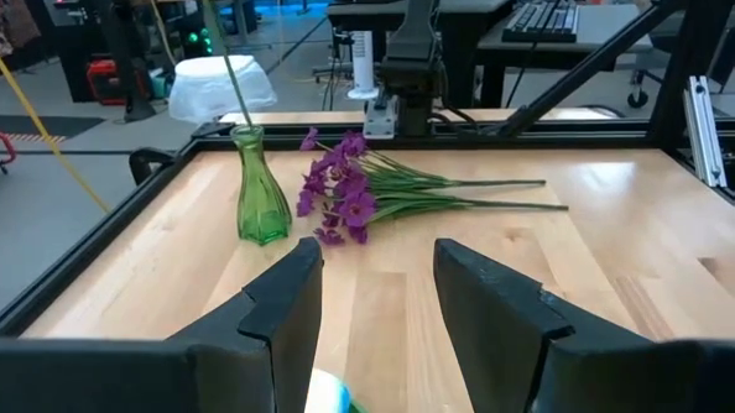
(1) What depth would a depth sensor at the camera report for the green vase at x=262, y=188, in cm?
Solution: 44.1 cm
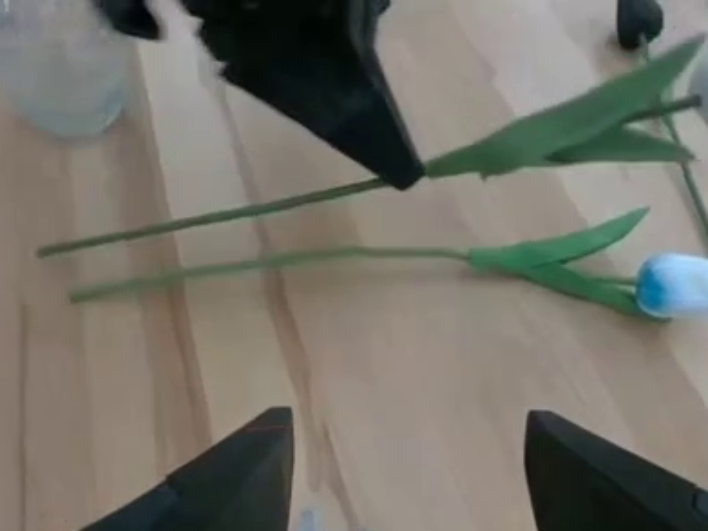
(2) What depth would a depth sensor at the camera report for the bluish bud, in cm?
Solution: 28.7 cm
